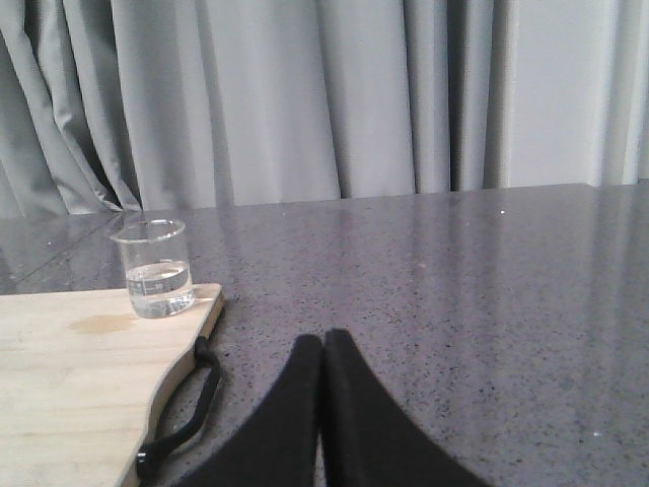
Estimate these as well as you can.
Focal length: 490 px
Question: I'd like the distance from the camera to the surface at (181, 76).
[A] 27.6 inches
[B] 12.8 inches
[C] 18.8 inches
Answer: A

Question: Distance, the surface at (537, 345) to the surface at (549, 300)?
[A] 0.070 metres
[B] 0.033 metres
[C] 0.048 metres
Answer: A

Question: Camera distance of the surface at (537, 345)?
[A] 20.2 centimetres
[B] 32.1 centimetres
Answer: B

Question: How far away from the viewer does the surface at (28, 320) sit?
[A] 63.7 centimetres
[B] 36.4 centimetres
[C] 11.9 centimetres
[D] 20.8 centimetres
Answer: B

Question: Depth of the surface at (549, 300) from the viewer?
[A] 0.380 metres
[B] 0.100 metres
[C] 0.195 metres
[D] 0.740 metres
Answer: A

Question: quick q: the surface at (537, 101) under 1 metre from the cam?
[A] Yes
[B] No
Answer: A

